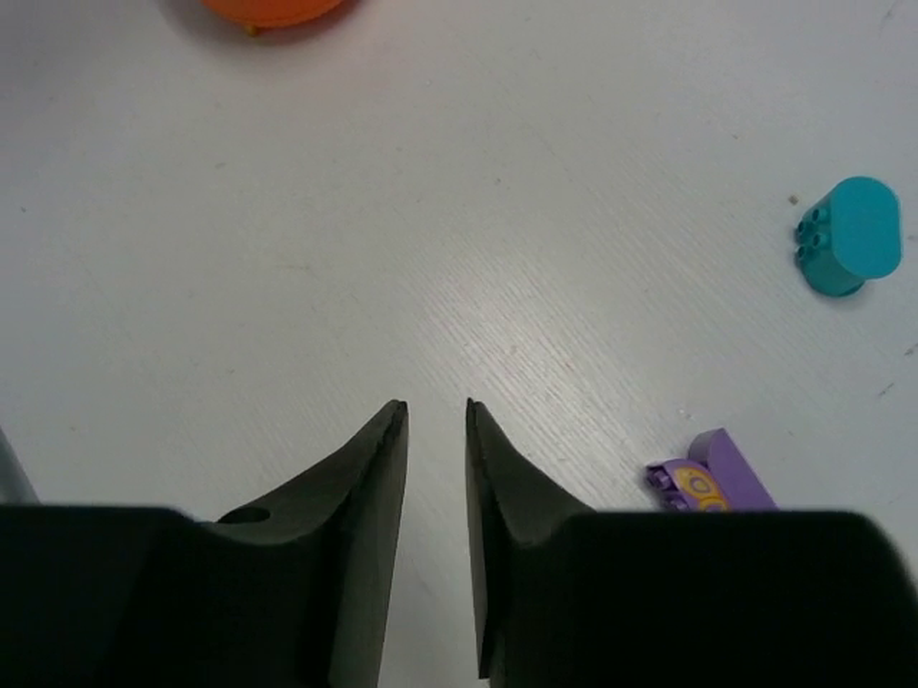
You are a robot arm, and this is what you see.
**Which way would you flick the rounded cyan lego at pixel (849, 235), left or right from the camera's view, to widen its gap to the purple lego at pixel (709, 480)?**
Right.

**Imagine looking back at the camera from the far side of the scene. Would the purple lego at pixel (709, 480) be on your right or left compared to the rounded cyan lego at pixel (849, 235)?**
Right.

